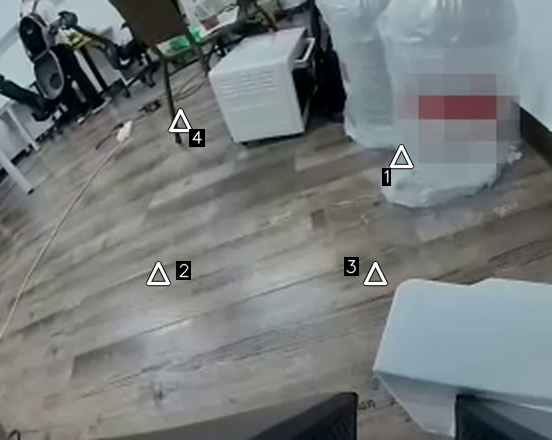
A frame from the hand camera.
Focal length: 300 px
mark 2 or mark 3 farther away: mark 2
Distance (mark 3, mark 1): 289 millimeters
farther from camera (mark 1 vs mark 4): mark 4
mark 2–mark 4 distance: 1060 millimeters
